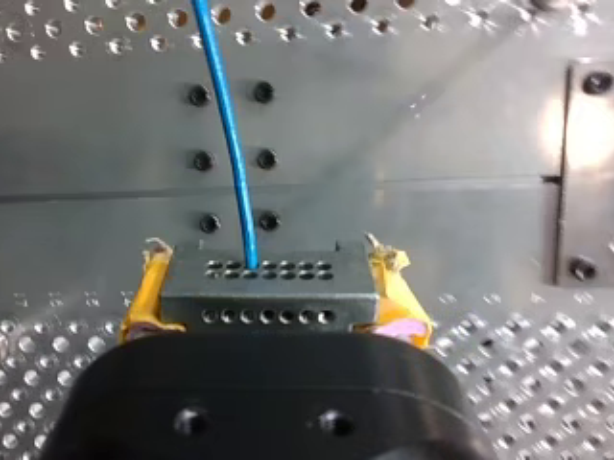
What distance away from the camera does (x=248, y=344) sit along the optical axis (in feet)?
0.278

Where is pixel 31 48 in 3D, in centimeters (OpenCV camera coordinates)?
(-13.4, -8.8, 27.7)

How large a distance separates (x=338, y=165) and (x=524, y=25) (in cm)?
9.7

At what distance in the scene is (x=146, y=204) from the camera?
28.5cm

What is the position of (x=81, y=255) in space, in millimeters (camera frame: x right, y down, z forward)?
(-117, 13, 294)

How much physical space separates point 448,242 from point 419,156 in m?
0.043

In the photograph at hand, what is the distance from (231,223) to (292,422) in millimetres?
216

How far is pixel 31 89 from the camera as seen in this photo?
0.919 feet

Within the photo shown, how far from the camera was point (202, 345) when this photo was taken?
84mm

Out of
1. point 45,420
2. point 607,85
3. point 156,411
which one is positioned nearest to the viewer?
point 156,411

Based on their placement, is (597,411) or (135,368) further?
(597,411)

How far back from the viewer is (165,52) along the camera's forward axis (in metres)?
0.270

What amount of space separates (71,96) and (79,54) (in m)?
0.020

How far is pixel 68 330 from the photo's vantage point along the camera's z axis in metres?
0.303

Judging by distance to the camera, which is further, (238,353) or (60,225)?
(60,225)

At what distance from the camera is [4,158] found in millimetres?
289

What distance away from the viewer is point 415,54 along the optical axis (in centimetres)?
26.0
